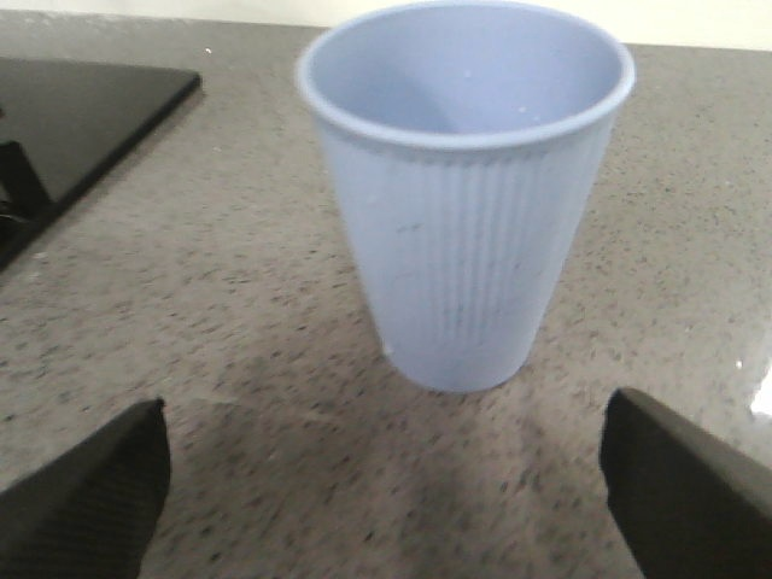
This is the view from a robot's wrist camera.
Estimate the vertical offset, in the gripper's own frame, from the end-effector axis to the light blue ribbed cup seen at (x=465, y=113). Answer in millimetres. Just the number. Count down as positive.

-55

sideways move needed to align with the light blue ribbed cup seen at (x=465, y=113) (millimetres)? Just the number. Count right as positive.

22

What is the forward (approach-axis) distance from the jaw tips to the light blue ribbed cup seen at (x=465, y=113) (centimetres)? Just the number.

8.2

